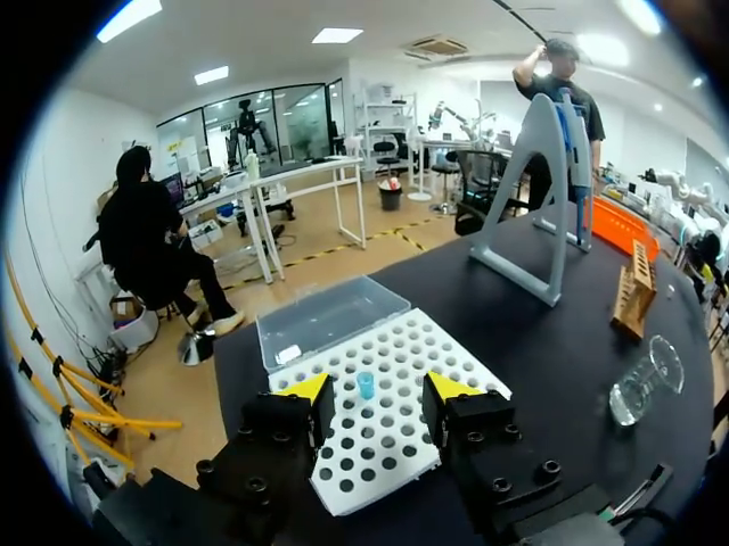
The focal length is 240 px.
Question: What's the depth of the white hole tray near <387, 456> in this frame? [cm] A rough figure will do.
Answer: 10 cm

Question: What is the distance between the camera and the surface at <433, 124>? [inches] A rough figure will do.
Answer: 99 in

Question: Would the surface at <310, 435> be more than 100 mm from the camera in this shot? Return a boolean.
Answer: False

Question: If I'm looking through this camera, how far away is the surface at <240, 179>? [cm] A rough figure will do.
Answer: 120 cm

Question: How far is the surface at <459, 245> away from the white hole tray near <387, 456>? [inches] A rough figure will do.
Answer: 15 in

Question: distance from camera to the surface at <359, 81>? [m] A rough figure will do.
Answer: 3.37 m

